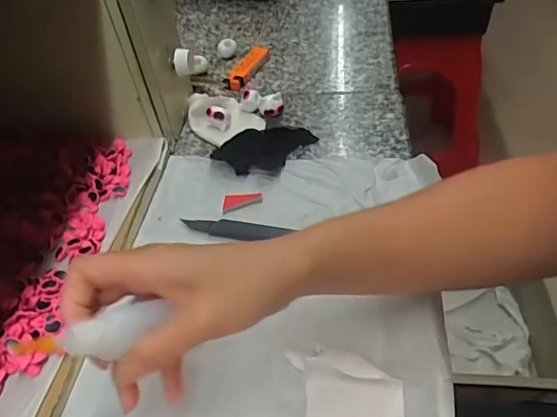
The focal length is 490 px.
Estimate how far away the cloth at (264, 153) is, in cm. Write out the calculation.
Edges: (213, 151), (317, 142)
Physical size ≈ 9.6 cm
Size in the image = √((317 − 213)² + (151 − 142)²) = 104 px
Distance from the camera = focal length × physical size ÷ size in the image = 490 × 9.6 ÷ 104 = 45.2 cm
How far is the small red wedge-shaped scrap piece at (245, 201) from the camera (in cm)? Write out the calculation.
Edges: (222, 208), (262, 195)
Physical size ≈ 3.6 cm
Size in the image = √((262 − 222)² + (208 − 195)²) = 42 px
Distance from the camera = focal length × physical size ÷ size in the image = 490 × 3.6 ÷ 42 = 42.0 cm
